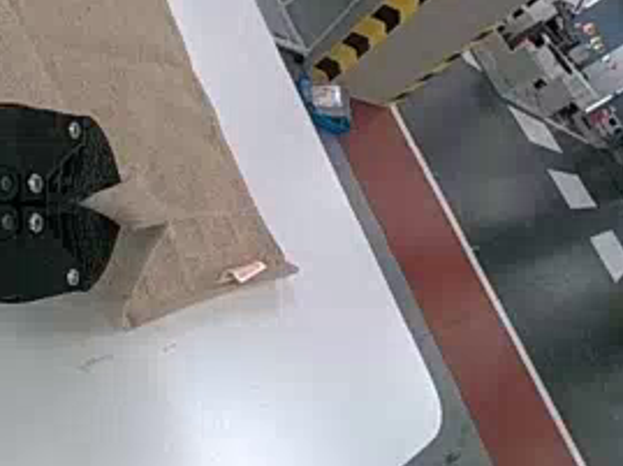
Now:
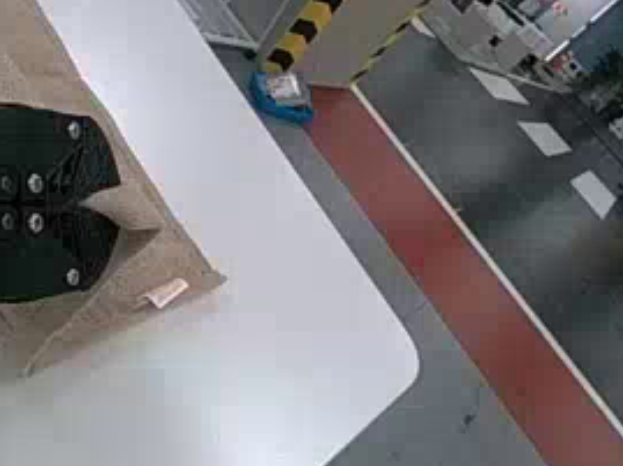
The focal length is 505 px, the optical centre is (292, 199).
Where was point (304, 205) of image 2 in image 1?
[355, 237]
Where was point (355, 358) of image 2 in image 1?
[386, 398]
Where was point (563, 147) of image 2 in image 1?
[589, 202]
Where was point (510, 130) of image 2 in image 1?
[539, 177]
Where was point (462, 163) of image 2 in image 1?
[486, 201]
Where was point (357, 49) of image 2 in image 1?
[404, 71]
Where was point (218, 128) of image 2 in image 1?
[288, 149]
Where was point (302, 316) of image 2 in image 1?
[343, 349]
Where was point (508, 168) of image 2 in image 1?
[530, 214]
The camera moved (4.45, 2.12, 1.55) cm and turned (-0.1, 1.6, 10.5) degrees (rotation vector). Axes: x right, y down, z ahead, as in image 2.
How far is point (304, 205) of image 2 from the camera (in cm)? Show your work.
Same point in image 1: (355, 237)
Lens distortion: small
With the camera's turn undone = (355, 237) rotated by (0.1, -1.6, -10.5) degrees = (347, 225)
Parallax in x = 347 − 304 = 43 px
Pixels from centre = 347 − 292 = 55 px
Depth = (focal length × move right − pixels from centre × move ahead) / parallax = (505 × 4.45 − 55 × 1.55) / 43 = (2247.25 − 85.25) / 43 = 2162 / 43 = 50.3 cm
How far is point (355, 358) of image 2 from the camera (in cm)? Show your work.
Same point in image 1: (386, 398)
Lens distortion: small
With the camera's turn undone = (386, 398) rotated by (0.1, -1.6, -10.5) degrees = (406, 377)
Parallax in x = 406 − 355 = 51 px
Pixels from centre = 406 − 292 = 114 px
Depth = (focal length × move right − pixels from centre × move ahead) / parallax = (505 × 4.45 − 114 × 1.55) / 51 = (2247.25 − 176.7) / 51 = 2070.55 / 51 = 40.6 cm
